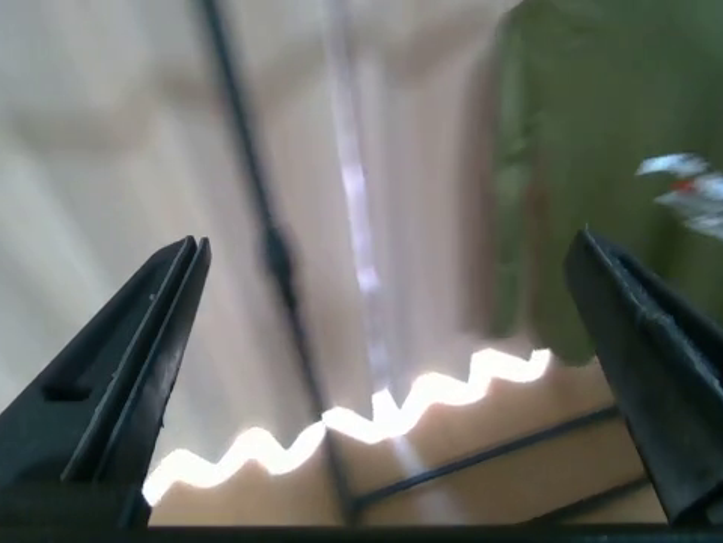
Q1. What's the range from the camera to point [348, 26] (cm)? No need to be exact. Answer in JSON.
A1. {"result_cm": 56}

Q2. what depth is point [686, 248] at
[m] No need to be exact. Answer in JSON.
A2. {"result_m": 0.54}

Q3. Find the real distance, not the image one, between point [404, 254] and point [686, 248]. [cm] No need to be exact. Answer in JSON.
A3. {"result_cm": 42}

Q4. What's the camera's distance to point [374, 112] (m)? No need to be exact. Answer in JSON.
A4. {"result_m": 0.65}

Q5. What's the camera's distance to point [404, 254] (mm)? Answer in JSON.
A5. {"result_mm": 852}

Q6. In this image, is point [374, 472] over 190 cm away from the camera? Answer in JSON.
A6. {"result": false}

